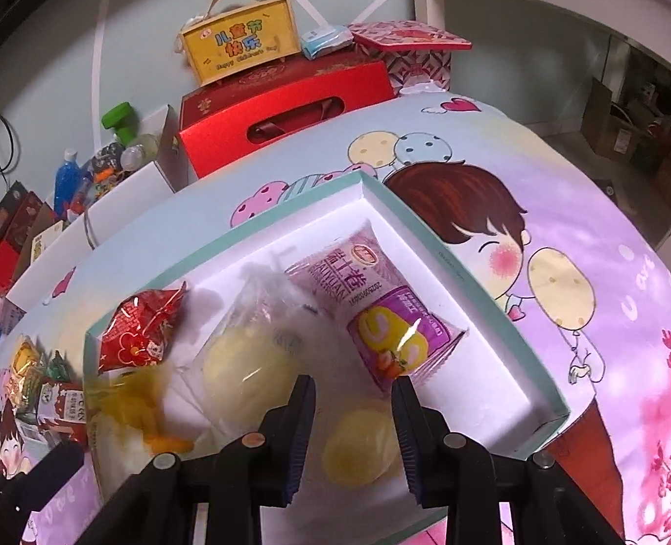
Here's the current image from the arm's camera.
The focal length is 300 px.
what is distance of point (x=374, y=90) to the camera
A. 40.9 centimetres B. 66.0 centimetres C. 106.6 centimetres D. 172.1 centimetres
A
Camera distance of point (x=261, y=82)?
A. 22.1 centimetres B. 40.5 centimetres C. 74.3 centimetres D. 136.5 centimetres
B
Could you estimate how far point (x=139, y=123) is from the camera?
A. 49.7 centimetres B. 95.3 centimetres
A
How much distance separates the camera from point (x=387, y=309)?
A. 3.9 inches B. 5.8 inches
B
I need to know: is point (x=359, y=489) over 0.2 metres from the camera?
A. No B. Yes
A
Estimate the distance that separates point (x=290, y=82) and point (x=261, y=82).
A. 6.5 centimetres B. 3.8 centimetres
A
